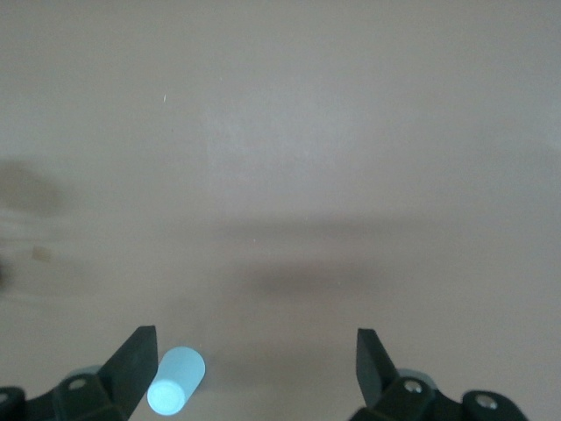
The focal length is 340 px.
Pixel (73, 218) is 0.0 cm above the table.
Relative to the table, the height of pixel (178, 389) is 8.2 cm.
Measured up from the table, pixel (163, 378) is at 7.9 cm.
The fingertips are 38.2 cm off the table.
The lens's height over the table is 53.7 cm.
